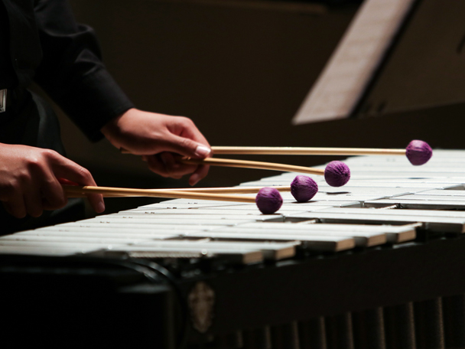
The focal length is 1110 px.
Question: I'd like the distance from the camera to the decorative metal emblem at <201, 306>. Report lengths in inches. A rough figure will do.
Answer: 60 in

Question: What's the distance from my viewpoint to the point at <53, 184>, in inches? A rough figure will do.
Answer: 71 in

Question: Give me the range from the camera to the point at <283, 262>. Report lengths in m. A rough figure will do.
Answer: 1.58 m

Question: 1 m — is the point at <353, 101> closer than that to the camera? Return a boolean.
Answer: False

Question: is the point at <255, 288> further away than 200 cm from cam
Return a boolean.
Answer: False

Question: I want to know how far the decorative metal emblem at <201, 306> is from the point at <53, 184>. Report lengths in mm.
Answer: 421 mm

